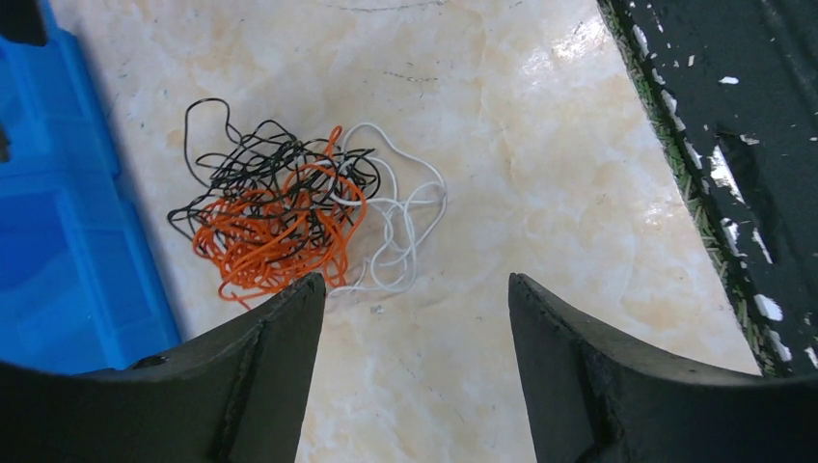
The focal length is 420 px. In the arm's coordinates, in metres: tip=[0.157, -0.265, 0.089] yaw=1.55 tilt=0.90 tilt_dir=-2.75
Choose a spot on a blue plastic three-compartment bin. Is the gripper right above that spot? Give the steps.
Blue plastic three-compartment bin: at (89, 258)
Going straight down, the gripper lands at: (483, 259)
Gap right in the picture ≈ -0.238 m
Gap up in the picture ≈ -0.005 m
Picture right, in the arm's axes = (cos(yaw), sin(yaw)) = (cos(1.55), sin(1.55)) = (0.021, 1.000)
Picture up, in the arm's axes = (-sin(yaw), cos(yaw)) = (-1.000, 0.021)
Move = gap right × picture right + gap up × picture up = -0.238 × (0.021, 1.000) + (-0.005) × (-1.000, 0.021) = (0.000, -0.238) m
New position = tip + move = (0.157, -0.265) + (0.000, -0.238) = (0.157, -0.503) m
Distance to move = √(0.000² + (-0.238)²) = 0.238 m
Lined up (within 0.02 m)? 0.238 ≥ 0.02, so no
